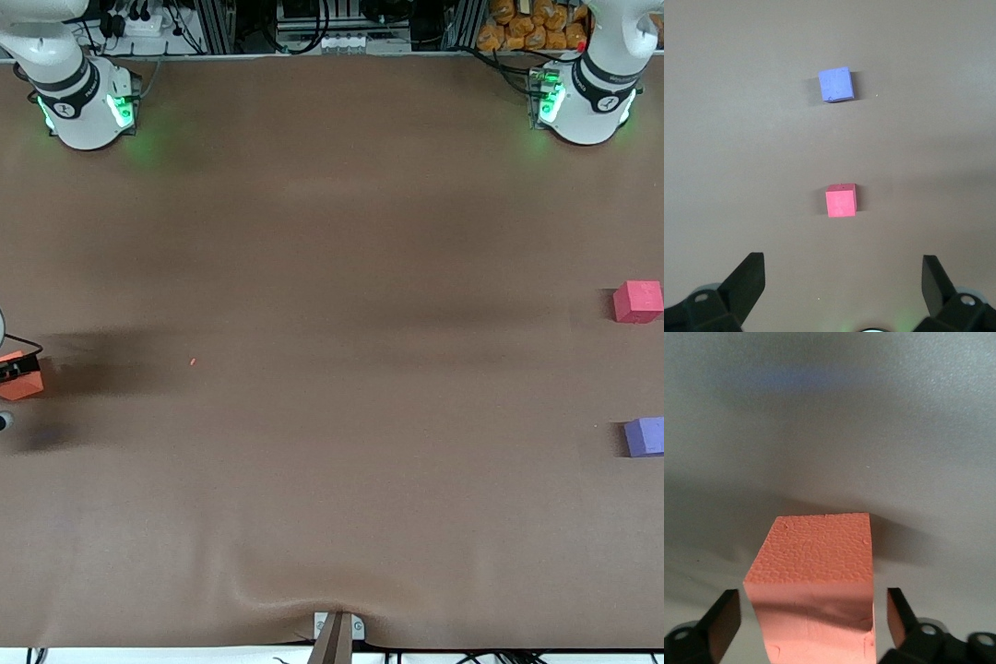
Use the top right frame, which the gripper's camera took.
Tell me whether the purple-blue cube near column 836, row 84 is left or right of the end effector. With the gripper as reference, the purple-blue cube near column 836, row 84 sits to the left.
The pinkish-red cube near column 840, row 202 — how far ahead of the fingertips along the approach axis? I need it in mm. Looking down the gripper's axis, the fingertips are behind the pinkish-red cube near column 840, row 202 by 417 millimeters.
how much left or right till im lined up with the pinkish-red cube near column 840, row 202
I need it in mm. In the left-right direction, the pinkish-red cube near column 840, row 202 is displaced from the claw by 34 millimeters to the left.
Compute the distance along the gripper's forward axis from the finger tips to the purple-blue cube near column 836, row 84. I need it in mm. The approach-axis offset between the TCP and the purple-blue cube near column 836, row 84 is 390 millimeters.
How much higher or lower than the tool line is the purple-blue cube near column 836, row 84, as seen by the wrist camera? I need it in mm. The vertical component of the purple-blue cube near column 836, row 84's offset from the gripper axis, in the wrist image, is 197 millimeters up.
